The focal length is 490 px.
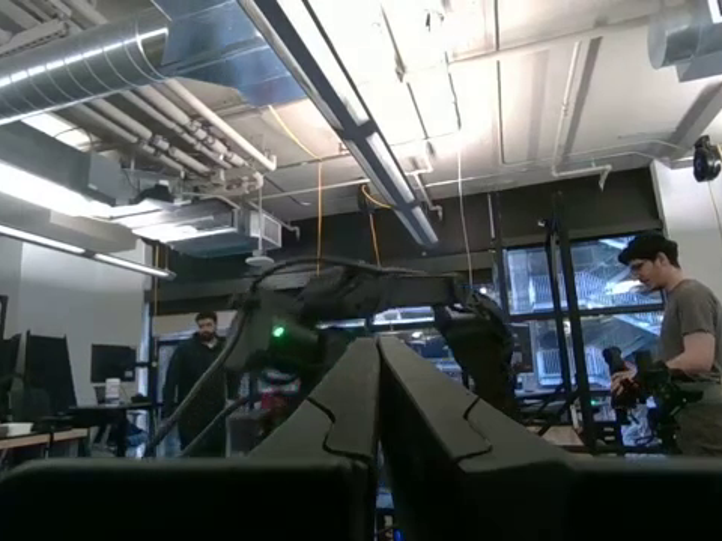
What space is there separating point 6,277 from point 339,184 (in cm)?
317.7

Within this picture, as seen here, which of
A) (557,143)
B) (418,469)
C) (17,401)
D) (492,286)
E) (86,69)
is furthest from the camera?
(492,286)

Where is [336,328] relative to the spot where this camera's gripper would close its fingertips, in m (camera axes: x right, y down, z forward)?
(-0.029, 0.036, 0.366)

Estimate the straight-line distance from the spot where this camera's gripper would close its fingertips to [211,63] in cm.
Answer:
251.0

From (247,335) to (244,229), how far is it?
15.361ft

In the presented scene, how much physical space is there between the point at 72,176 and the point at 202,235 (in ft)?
5.43

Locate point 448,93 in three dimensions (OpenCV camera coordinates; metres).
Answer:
(0.589, -1.190, 3.317)

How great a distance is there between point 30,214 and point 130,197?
1.16 meters

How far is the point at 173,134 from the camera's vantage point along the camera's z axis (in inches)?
143.70

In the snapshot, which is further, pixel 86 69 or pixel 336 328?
pixel 86 69

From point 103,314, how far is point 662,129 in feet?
17.89

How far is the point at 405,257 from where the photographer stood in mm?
5007

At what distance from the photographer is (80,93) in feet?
7.86

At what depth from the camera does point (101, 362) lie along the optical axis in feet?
13.60

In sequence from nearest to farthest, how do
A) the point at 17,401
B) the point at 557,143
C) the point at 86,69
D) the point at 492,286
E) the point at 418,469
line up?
1. the point at 418,469
2. the point at 86,69
3. the point at 17,401
4. the point at 557,143
5. the point at 492,286

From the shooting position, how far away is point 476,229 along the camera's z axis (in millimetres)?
4892

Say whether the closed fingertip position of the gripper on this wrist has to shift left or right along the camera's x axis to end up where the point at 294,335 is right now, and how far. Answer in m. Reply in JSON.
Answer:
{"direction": "left", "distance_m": 0.062}

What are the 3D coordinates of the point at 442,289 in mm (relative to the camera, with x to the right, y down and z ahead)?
(108, 25, 652)

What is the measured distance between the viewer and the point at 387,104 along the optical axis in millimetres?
3391

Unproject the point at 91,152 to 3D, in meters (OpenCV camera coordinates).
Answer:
(-2.093, -0.916, 3.664)

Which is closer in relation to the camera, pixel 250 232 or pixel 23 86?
pixel 23 86

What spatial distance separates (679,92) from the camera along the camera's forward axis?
3583 millimetres

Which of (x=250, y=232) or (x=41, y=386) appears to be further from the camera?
(x=250, y=232)

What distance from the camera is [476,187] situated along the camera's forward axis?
4.76 metres

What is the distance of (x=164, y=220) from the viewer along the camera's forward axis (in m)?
4.85

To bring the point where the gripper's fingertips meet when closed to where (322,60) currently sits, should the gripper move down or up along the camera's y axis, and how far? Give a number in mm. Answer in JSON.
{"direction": "up", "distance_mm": 957}

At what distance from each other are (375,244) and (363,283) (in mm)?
4618
